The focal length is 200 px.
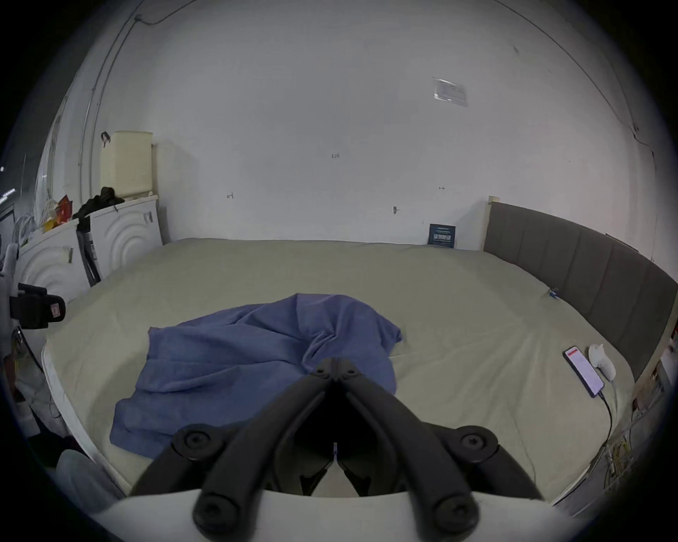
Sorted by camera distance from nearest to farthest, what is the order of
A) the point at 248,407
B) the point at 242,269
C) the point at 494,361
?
1. the point at 248,407
2. the point at 494,361
3. the point at 242,269

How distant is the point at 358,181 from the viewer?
1.004m

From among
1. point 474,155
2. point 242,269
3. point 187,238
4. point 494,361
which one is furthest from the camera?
point 187,238

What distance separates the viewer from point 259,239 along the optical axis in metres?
1.151

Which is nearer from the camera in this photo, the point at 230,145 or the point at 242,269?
the point at 242,269

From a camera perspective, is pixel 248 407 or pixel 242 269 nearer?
pixel 248 407

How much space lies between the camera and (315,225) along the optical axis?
110.4 centimetres

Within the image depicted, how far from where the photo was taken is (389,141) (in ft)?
2.983

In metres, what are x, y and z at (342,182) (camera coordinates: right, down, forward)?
(0.020, -0.475, 1.010)

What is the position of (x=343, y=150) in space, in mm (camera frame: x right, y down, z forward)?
(25, -643, 941)

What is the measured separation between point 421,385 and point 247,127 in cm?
136.1

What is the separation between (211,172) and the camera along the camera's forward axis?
99.1 centimetres

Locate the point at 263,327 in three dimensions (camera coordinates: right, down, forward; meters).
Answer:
(-0.137, 0.102, 0.341)

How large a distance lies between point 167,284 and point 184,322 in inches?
11.73

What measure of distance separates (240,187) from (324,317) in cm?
105.8

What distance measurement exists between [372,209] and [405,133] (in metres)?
0.474

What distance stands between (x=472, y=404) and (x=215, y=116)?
1652 millimetres

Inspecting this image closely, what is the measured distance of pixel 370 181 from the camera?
39.46 inches

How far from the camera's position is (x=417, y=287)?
0.581 m

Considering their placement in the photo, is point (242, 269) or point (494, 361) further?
point (242, 269)

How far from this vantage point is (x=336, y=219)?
108.8 cm

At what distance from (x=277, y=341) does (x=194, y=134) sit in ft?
4.741

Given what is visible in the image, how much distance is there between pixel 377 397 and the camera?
7.0 centimetres
